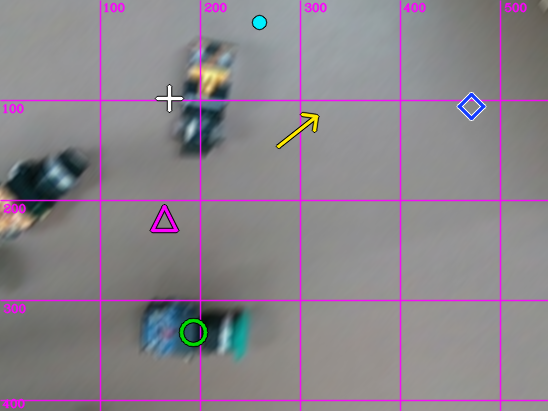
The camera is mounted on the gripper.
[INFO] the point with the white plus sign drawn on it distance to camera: 0.463 m
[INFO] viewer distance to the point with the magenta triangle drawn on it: 0.482 m
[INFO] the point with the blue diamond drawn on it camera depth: 0.471 m
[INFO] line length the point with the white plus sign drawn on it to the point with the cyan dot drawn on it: 0.082 m
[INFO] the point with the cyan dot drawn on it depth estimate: 0.454 m
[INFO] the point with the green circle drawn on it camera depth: 0.472 m
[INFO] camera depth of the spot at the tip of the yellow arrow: 0.469 m
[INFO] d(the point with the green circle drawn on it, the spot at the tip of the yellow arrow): 0.182 m
